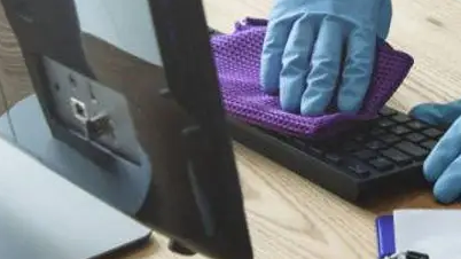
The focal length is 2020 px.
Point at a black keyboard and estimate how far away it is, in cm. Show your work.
Location: (351, 155)
Opposite edges: (233, 138), (423, 157)
Size in the image = sqrt((423 - 233)^2 + (157 - 138)^2) = 191 px
Real size: about 14.0 cm
Depth = focal length * real size / size in the image = 2020 * 14.0 / 191 = 148.1 cm
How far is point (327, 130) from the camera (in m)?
1.499
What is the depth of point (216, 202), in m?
1.193
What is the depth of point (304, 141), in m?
1.499
